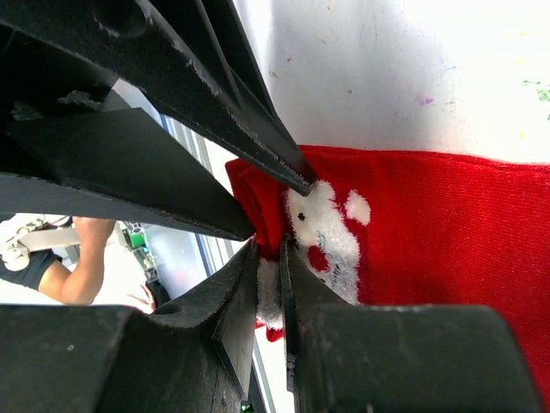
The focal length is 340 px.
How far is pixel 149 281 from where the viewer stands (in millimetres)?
781

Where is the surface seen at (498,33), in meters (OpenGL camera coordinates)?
(0.048, 0.038, -0.075)

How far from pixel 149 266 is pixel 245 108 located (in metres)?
0.766

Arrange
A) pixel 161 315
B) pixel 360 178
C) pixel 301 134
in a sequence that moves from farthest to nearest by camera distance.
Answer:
pixel 301 134 → pixel 360 178 → pixel 161 315

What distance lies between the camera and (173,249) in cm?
50.1

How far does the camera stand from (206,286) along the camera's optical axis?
0.307 ft

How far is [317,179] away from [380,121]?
0.101 ft

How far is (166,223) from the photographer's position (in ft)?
0.368

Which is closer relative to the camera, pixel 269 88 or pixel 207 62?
pixel 207 62

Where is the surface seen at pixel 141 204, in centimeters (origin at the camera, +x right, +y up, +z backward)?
(-4.2, 0.0, -10.2)

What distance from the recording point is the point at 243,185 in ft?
0.448

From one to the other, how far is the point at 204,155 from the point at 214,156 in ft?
0.071

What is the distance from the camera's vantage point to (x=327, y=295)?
3.37 inches

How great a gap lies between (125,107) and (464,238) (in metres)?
0.125

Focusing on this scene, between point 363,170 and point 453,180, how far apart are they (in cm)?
2.9

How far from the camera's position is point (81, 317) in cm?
3.3

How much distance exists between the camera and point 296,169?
0.371 feet

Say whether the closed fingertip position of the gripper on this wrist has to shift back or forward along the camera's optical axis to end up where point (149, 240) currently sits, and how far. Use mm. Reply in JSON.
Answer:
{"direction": "forward", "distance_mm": 566}

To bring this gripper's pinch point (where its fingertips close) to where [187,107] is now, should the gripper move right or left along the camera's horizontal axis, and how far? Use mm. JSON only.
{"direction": "left", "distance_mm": 18}

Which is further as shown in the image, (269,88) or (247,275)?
(269,88)

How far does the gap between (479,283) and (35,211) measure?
0.125m

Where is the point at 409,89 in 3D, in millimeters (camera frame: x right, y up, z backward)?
(37, 33, -97)

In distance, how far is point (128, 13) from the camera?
2.49 inches

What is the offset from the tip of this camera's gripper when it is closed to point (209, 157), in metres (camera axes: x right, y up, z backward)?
(-0.049, 0.054, -0.105)

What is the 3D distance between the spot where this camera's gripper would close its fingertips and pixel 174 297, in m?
0.587

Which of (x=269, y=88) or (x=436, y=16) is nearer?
(x=436, y=16)

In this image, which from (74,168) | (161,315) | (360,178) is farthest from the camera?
(360,178)
